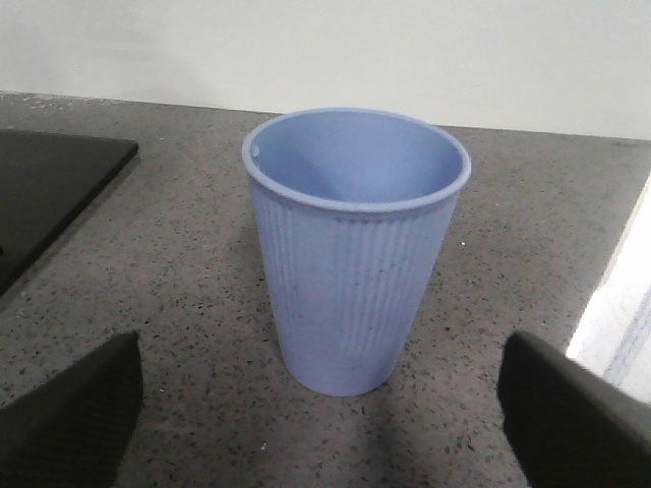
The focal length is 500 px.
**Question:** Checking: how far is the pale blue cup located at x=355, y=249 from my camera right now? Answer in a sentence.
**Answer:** The distance between the lens and the pale blue cup located at x=355, y=249 is 156 millimeters.

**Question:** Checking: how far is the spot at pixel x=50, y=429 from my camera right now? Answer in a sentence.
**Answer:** The distance between the lens and the spot at pixel x=50, y=429 is 72 millimeters.

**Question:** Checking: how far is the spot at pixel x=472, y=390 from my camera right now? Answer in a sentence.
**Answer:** The distance between the lens and the spot at pixel x=472, y=390 is 228 millimeters.

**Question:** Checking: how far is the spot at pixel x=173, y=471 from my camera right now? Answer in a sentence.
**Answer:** The distance between the lens and the spot at pixel x=173, y=471 is 190 millimeters.

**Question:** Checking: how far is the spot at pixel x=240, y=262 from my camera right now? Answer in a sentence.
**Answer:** The distance between the lens and the spot at pixel x=240, y=262 is 295 millimeters.

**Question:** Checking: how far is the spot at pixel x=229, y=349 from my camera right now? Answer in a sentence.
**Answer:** The distance between the lens and the spot at pixel x=229, y=349 is 239 millimeters.

